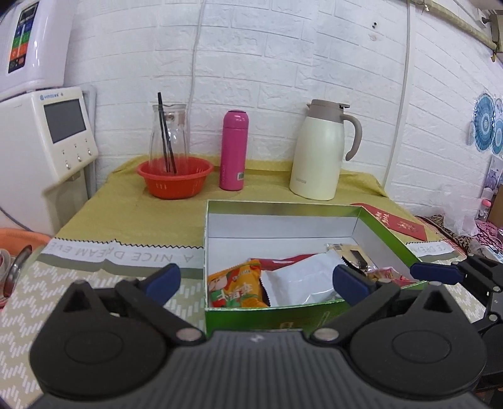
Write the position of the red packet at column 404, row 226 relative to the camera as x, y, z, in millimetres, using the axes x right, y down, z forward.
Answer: (366, 43, 510)
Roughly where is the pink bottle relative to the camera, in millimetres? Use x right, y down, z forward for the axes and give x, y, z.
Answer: (-58, -174, 536)
